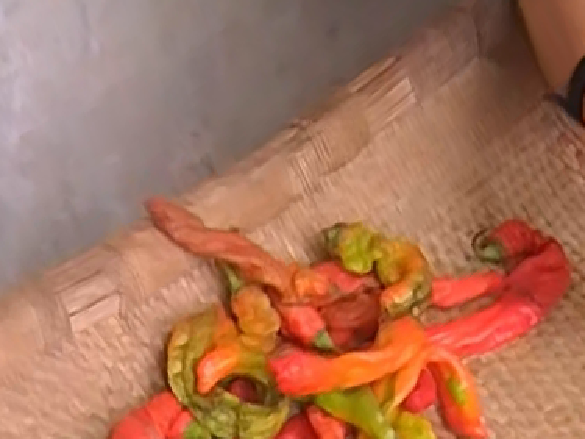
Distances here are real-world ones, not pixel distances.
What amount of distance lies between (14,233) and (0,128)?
0.500ft

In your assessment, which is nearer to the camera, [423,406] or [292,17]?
[423,406]

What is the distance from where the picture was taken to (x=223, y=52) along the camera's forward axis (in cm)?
115.2

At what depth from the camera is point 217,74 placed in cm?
115.4

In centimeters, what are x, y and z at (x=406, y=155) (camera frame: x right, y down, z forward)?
(8.2, -4.6, 64.3)

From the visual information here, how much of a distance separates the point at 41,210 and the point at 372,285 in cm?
55.7

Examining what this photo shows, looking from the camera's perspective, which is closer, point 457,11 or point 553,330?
point 553,330

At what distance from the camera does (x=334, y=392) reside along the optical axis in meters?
0.489

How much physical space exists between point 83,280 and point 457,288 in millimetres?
250

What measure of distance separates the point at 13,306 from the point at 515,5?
43.7cm

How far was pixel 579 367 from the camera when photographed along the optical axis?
55.6 cm

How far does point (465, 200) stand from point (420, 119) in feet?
0.226

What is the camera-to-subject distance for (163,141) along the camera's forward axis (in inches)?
42.90

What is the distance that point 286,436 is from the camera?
0.485 metres

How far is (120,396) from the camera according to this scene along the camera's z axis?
47.8cm

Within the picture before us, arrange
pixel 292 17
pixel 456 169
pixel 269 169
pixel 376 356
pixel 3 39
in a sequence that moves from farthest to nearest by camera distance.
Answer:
pixel 292 17 > pixel 3 39 > pixel 456 169 > pixel 269 169 > pixel 376 356

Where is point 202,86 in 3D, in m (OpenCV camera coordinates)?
(-0.116, -0.170, 1.132)

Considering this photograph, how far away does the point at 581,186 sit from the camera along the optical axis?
712mm

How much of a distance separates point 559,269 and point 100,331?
32.1 cm

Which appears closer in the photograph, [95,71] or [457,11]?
[457,11]

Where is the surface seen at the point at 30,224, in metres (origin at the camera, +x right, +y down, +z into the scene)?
(-0.302, 0.005, 1.008)

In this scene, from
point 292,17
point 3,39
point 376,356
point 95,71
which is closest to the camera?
point 376,356

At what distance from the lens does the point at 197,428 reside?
46.0 cm
